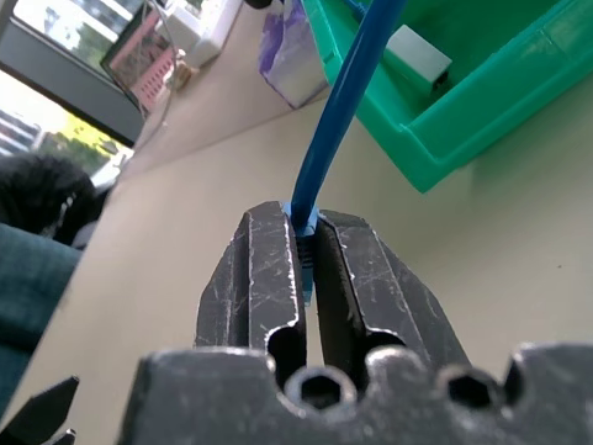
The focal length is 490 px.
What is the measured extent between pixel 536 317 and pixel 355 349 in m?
0.137

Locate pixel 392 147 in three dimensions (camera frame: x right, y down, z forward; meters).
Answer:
(0.042, -0.033, 0.216)

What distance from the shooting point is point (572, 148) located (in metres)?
0.196

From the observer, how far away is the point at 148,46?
0.779m

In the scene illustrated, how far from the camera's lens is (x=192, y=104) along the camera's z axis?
65.0 cm

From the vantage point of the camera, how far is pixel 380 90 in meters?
0.232

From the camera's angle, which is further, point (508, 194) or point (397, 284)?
point (508, 194)

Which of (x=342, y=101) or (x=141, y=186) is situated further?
(x=141, y=186)

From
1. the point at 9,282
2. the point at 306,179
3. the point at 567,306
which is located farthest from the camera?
the point at 9,282

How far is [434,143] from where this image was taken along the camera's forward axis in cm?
21.3

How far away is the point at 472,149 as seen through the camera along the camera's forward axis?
21.2cm

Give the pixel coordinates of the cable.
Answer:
[363,64]

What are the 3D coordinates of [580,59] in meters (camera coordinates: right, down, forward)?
(0.108, -0.062, 0.191)

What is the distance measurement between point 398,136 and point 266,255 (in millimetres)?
153

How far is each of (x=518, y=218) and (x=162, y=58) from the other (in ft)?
2.329

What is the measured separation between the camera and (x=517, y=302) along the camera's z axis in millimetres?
184

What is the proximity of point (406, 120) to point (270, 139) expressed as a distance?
0.642 feet

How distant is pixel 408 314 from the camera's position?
2.61 inches

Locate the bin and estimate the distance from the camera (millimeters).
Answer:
(517, 77), 199 millimeters
